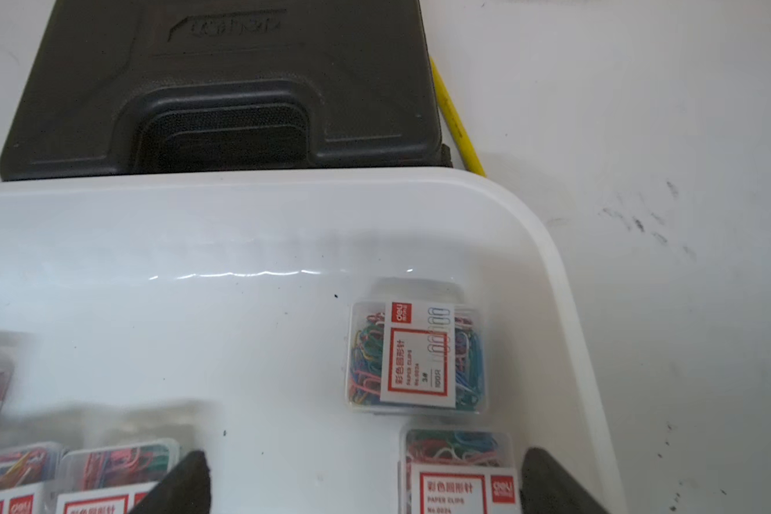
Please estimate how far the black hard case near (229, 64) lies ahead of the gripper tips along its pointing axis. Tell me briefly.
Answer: Something like 0.181 m.
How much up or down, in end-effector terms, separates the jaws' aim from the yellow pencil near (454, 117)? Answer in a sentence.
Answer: Shift 0.045 m up to line up.
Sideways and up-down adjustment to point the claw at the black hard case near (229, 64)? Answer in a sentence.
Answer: I'd say 0.078 m left and 0.079 m up.
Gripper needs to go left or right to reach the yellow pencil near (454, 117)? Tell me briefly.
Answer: Right, I think.
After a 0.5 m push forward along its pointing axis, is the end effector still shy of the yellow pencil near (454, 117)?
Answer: No
